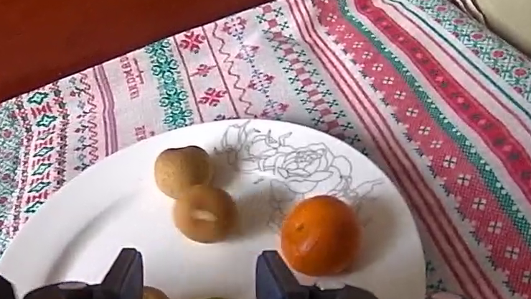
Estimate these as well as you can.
**please estimate depth for the brown fruit @ [203, 212]
A rough figure will do.**
about 24 centimetres

**the brown fruit @ [203, 212] how wide
A rough figure will do.**
about 3 centimetres

**The orange @ [318, 228]: how wide? A rough figure will do.**
about 3 centimetres

**I'd like the distance from the camera to the white plate. A rough figure will do.**
about 27 centimetres

